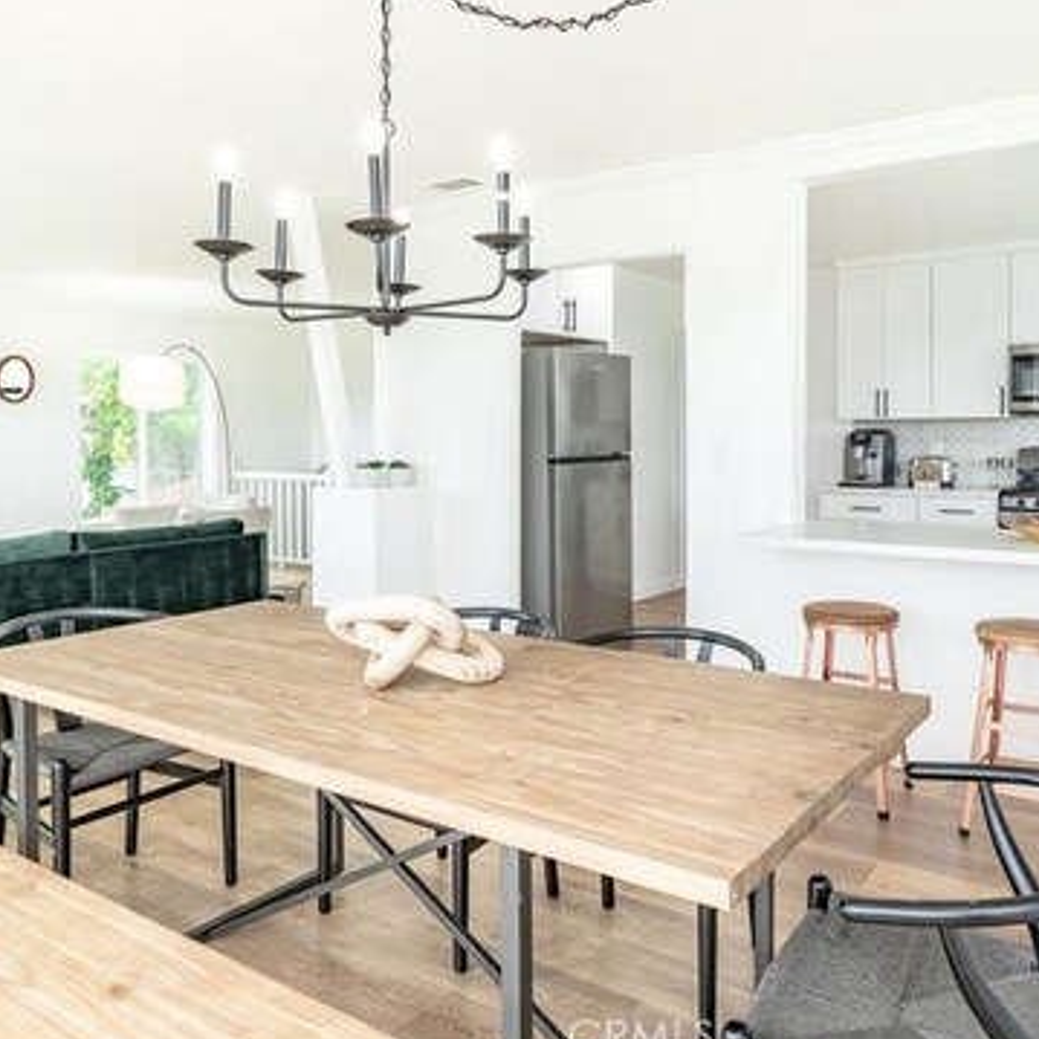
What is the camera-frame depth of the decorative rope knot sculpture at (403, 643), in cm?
195.4
